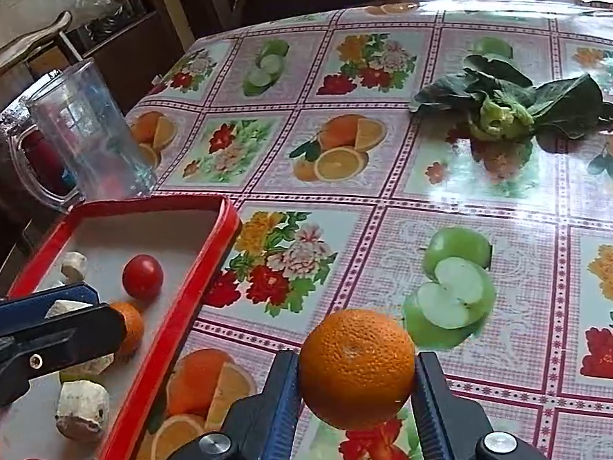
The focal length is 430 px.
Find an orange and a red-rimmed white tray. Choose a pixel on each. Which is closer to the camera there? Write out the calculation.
Orange: at (359, 356), depth ≈ 10.9 cm
Red-rimmed white tray: at (186, 231), depth ≈ 31.9 cm
Depths: 10.9 < 31.9
Answer: orange
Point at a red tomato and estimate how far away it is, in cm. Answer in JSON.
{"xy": [144, 274], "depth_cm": 27.1}
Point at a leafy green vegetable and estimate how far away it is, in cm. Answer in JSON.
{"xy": [501, 103], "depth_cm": 31.3}
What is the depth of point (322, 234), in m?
0.29
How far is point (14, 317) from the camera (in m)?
0.14
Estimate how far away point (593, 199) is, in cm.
25.6
